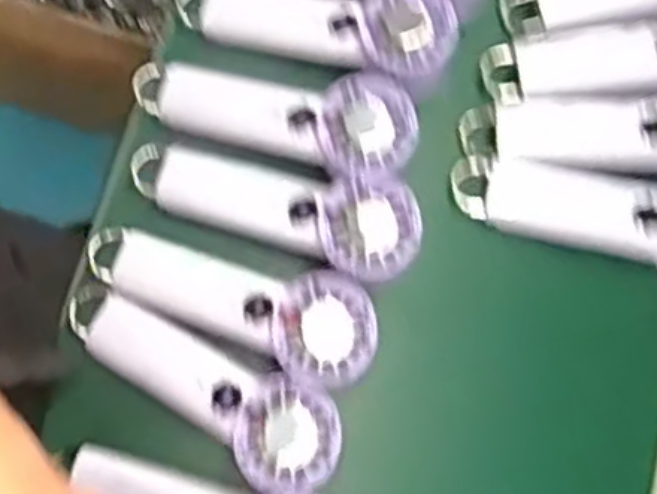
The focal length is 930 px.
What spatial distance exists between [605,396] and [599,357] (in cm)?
2.7

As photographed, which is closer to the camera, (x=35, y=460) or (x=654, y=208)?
(x=35, y=460)

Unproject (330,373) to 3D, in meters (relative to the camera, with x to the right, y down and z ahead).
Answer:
(0.000, 0.077, 0.580)

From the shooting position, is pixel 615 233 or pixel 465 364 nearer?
pixel 615 233

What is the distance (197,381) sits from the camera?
60.3 centimetres

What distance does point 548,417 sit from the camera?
27.78 inches

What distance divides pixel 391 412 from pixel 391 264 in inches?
7.66

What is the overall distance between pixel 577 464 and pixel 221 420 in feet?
0.86

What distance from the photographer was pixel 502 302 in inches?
28.55

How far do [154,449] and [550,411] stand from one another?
28.8cm

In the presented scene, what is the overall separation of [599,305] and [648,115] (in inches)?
5.44

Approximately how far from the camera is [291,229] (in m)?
0.62

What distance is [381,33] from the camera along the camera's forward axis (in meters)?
0.63

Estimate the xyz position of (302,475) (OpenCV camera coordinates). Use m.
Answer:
(-0.016, 0.133, 0.561)

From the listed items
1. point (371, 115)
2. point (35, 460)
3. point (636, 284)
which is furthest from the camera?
point (636, 284)

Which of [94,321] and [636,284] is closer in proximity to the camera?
[94,321]

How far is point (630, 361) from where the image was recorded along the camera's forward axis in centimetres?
68.2

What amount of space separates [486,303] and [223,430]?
24.4 cm

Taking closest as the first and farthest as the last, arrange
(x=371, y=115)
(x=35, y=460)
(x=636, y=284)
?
(x=35, y=460)
(x=371, y=115)
(x=636, y=284)

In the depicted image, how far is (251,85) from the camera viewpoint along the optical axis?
2.106 ft

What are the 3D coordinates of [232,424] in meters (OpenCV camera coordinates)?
(-0.060, 0.109, 0.582)

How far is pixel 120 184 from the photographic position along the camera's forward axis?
0.64m

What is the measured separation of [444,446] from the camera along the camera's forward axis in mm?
734
